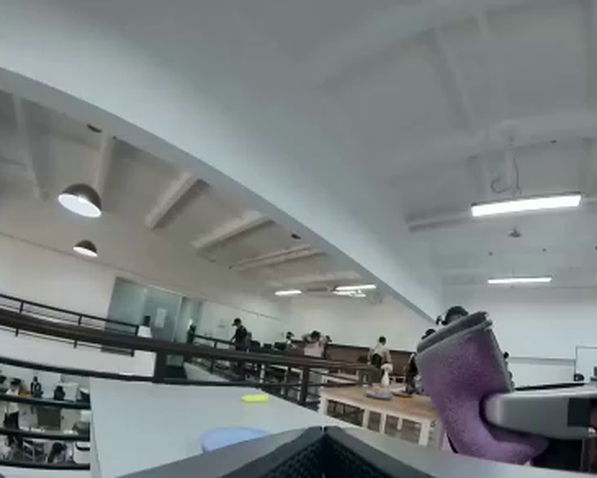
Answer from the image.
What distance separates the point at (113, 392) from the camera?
The distance between the lens and the point at (113, 392) is 2.6 feet.

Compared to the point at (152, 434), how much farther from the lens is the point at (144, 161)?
From the viewpoint, the point at (144, 161) is farther than the point at (152, 434) by approximately 12.5 feet.

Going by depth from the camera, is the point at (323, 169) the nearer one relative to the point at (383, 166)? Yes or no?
yes

